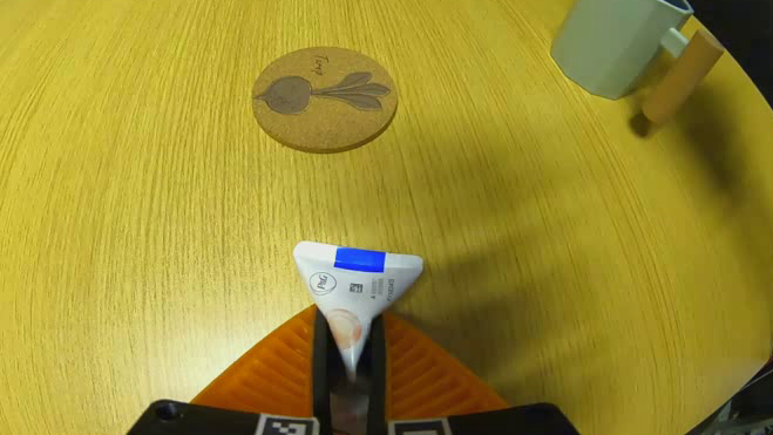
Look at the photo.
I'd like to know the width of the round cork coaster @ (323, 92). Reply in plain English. A gripper closing on the round cork coaster @ (323, 92) needs an opening of about 83 millimetres.
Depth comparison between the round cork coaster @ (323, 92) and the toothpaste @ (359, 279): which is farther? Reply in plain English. Depth comparison of the round cork coaster @ (323, 92) and the toothpaste @ (359, 279): the farther is the round cork coaster.
